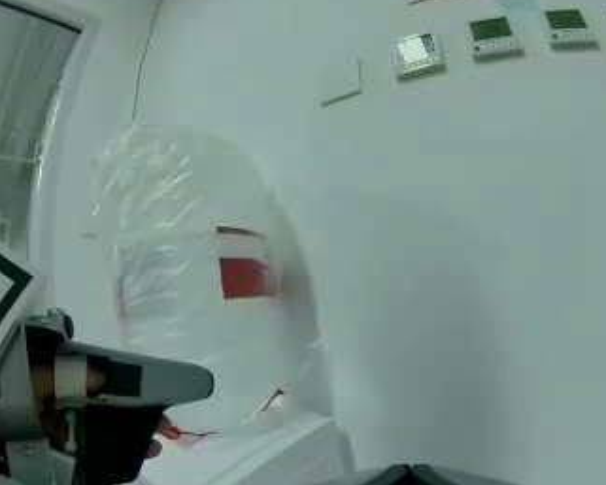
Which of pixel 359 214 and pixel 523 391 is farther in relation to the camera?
pixel 359 214

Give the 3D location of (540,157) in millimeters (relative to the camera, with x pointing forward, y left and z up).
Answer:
(322, -315, 147)

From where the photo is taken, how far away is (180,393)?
178 millimetres

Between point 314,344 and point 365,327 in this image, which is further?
point 314,344

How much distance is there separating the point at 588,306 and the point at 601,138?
0.832 ft

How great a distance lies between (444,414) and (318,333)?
25.9cm

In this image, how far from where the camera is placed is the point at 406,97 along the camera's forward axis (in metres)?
0.468

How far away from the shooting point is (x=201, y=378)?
0.634 feet

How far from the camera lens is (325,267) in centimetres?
50.6

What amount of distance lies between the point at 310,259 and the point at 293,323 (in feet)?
0.383

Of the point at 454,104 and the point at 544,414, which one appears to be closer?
the point at 544,414

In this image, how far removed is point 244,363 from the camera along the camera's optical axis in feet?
1.265

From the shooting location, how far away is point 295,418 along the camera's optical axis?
42.5 cm

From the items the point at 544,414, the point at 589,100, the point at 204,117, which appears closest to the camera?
the point at 544,414

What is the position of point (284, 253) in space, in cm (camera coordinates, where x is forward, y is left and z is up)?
(50.5, 3.1, -1.8)

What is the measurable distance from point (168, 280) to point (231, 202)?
0.440 ft

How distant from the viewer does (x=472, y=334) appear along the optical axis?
13.21 inches

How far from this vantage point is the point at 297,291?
53.9cm

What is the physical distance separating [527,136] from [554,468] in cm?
51.7

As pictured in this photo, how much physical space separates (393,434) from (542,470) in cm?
25.6

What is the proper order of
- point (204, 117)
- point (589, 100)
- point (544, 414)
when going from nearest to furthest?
point (544, 414)
point (589, 100)
point (204, 117)

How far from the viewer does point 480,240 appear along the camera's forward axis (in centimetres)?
35.5

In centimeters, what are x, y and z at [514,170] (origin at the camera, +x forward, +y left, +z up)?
(34.2, -28.4, 12.3)
